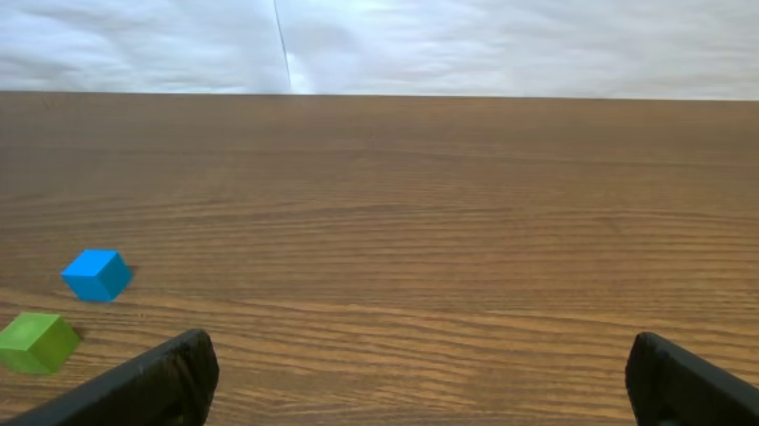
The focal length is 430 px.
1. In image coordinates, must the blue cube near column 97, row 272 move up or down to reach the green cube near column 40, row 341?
Down
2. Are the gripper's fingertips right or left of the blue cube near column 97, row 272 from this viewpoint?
Right
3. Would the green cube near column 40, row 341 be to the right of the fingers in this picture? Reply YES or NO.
NO
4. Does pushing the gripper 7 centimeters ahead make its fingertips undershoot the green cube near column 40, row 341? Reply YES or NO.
YES
